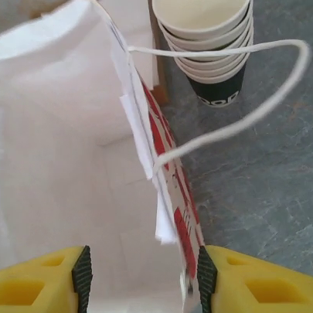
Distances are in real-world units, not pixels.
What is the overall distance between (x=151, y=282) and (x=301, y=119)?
11.33 inches

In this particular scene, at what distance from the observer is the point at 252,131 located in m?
0.411

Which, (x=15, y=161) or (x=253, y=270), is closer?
(x=253, y=270)

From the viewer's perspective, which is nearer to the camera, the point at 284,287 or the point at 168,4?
the point at 284,287

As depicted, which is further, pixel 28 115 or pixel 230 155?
pixel 230 155

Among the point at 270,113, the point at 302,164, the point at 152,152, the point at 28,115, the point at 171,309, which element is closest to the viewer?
the point at 171,309

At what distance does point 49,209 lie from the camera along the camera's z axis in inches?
11.36

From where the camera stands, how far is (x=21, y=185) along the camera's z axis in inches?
10.27

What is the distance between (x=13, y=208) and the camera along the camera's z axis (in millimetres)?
243

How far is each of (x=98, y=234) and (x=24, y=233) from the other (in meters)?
0.130

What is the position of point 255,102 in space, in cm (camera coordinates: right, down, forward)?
(13.7, -7.5, 42.1)

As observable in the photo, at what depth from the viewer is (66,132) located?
360 millimetres

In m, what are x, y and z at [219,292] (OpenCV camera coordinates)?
(0.016, 0.034, 0.077)

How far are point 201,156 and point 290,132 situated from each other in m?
0.119

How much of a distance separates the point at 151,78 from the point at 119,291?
0.903ft

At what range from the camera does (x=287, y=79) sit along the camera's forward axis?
1.371 ft

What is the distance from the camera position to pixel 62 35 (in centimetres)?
22.4

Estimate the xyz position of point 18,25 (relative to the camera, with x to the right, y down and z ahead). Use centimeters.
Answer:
(-27.2, -25.9, 57.1)

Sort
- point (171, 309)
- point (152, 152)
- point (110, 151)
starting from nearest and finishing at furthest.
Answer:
point (171, 309)
point (152, 152)
point (110, 151)

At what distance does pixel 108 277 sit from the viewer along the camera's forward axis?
35.6cm

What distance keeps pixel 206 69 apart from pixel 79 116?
159 millimetres

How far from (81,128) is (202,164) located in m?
0.169

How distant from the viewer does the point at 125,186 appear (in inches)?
17.19
